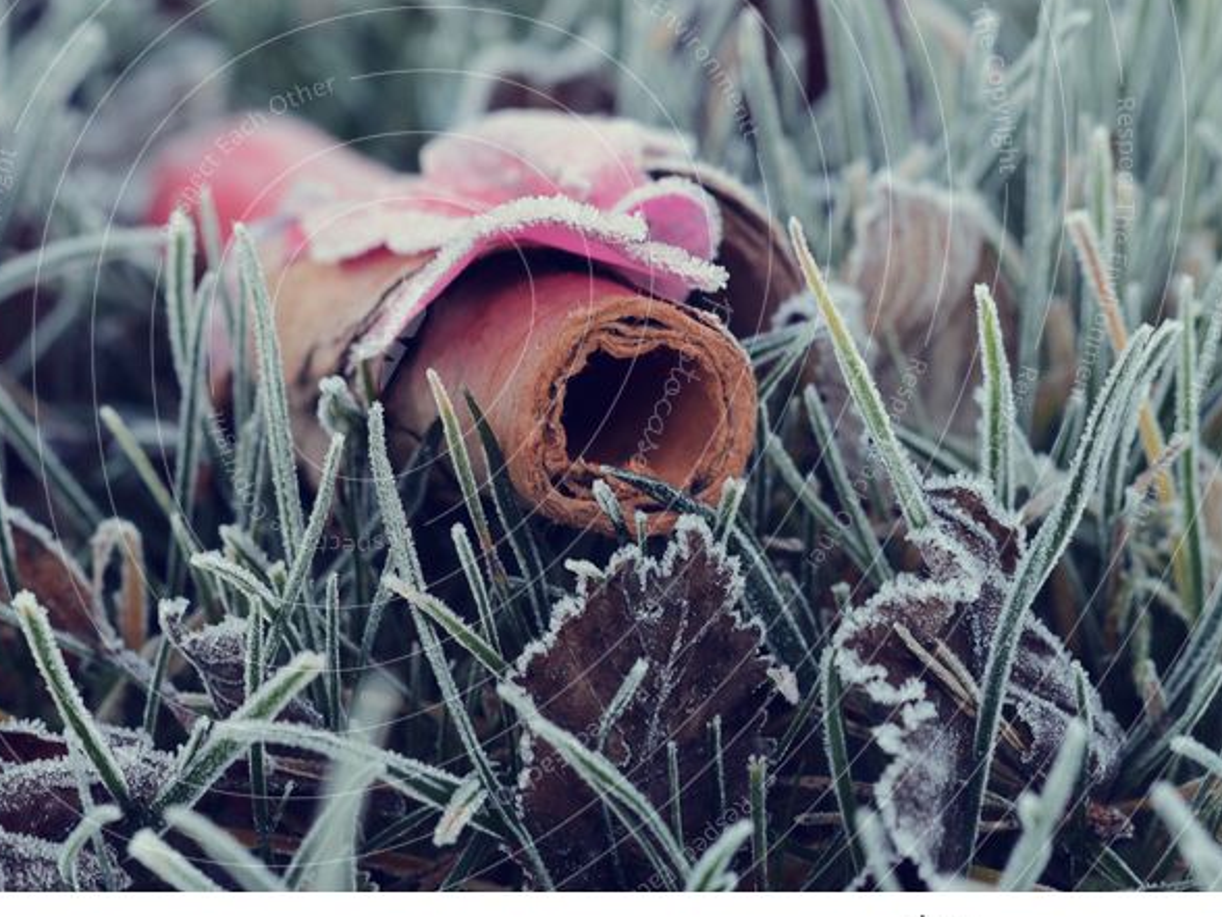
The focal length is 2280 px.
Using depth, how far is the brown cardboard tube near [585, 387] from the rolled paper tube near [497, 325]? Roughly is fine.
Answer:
10 millimeters.
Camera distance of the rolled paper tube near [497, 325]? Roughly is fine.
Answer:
201 millimeters.
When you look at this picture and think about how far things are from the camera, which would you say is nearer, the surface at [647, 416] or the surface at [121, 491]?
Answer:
The surface at [647, 416].
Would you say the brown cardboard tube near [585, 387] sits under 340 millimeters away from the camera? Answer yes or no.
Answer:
Yes.
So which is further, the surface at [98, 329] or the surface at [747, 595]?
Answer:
The surface at [98, 329].
